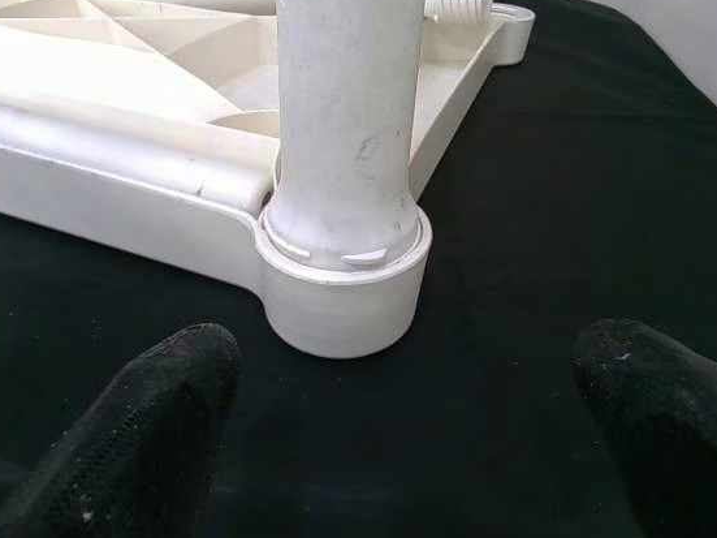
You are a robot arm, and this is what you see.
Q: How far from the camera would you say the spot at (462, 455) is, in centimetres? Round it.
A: approximately 17 cm
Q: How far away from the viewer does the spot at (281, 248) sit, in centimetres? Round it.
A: approximately 16 cm
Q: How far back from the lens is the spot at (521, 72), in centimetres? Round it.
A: approximately 44 cm
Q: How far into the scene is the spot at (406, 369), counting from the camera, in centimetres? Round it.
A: approximately 19 cm
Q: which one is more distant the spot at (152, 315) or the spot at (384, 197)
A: the spot at (152, 315)
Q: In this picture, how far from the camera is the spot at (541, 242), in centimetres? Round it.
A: approximately 26 cm
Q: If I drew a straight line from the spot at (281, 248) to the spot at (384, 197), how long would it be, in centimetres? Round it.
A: approximately 4 cm
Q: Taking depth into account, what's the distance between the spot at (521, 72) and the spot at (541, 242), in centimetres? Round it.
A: approximately 24 cm
